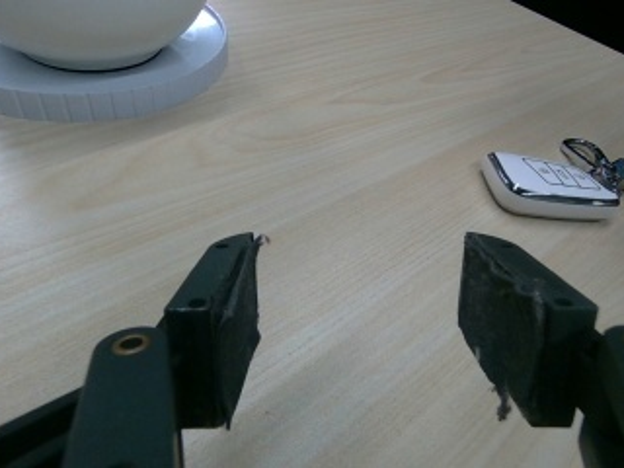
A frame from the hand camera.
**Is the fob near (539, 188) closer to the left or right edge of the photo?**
Right.

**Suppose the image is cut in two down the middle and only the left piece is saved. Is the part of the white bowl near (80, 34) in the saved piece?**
Yes.

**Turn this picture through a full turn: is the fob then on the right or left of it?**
Right.

